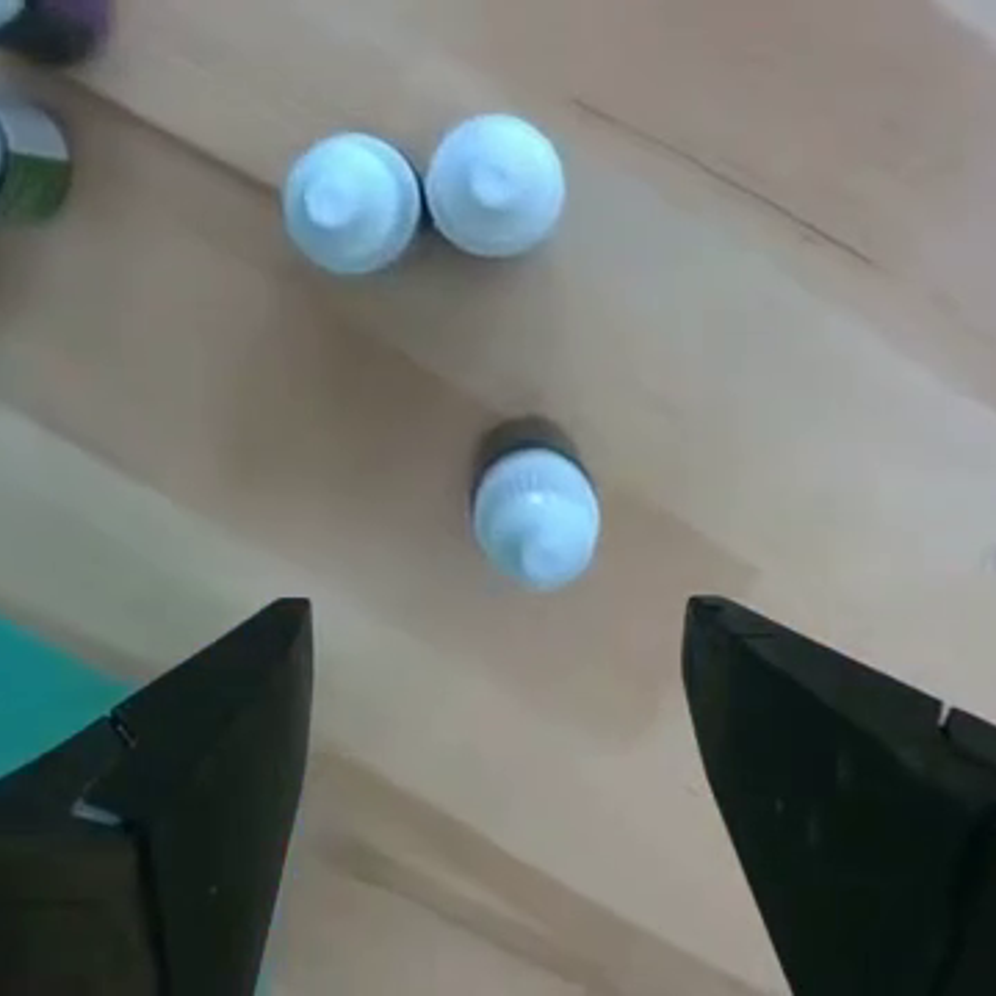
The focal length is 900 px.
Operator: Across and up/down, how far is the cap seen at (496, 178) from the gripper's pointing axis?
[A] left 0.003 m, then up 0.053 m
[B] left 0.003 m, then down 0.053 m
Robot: A
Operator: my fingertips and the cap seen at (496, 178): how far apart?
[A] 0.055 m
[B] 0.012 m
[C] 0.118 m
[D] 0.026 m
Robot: A
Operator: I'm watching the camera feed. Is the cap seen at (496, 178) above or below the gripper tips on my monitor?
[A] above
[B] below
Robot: A
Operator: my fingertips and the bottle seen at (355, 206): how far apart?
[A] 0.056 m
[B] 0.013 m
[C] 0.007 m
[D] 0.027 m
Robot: A
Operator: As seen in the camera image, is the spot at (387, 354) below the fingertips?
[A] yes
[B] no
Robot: B
